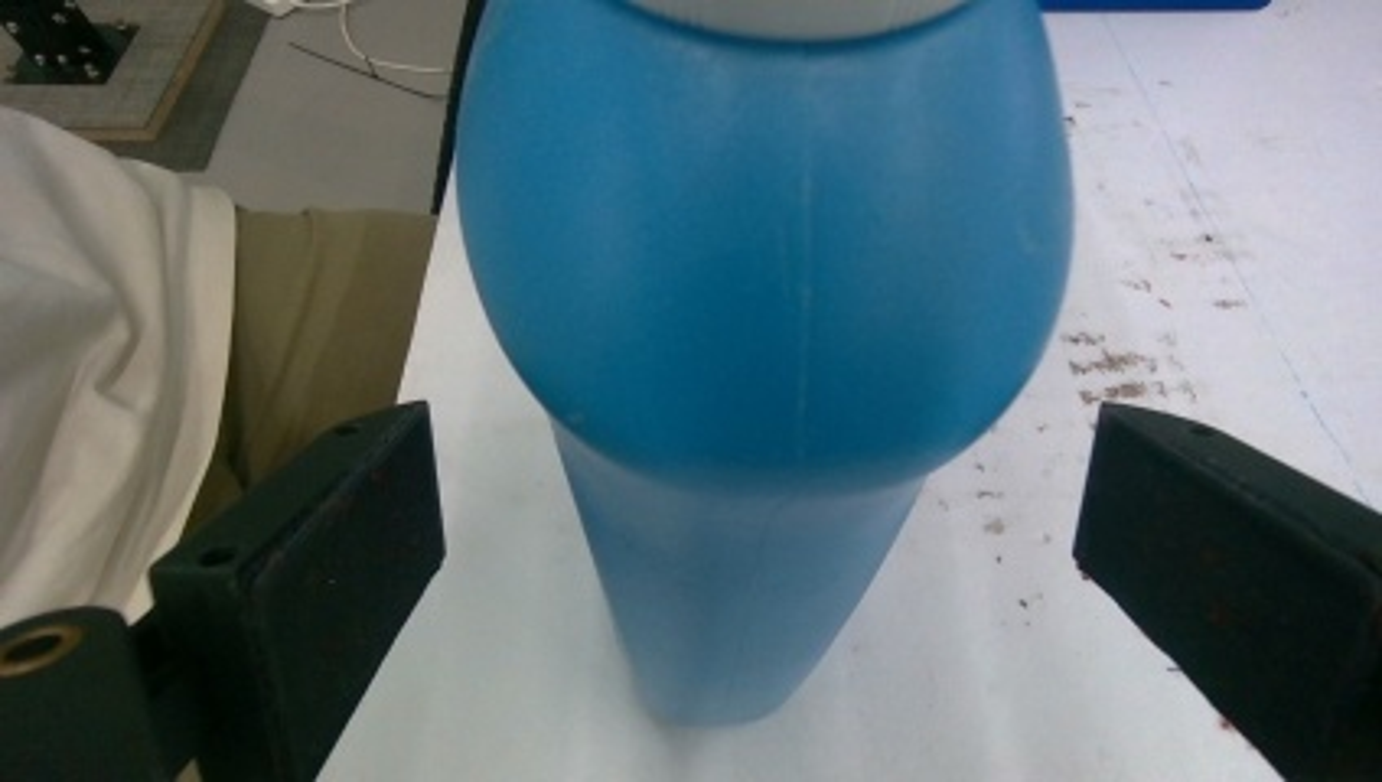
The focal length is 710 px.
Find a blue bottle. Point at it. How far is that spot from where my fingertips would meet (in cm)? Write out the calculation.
Where the fingertips would meet: at (745, 443), depth ~ 11.2 cm
Blue bottle: at (764, 200), depth ~ 4.3 cm
Forward = object depth - fingertip depth = 4.3 - 11.2 = -6.9 cm
Right of the fingertips ~ -0.4 cm
Down from the fingertips ~ -2.0 cm
Total distance = sqrt(forward**2 + right**2 + down**2) = sqrt((-6.9)**2 + (-0.4)**2 + (-2.0)**2) = 7.2 cm
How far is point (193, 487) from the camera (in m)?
0.29
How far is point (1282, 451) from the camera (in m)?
0.22
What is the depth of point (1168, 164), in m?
0.29
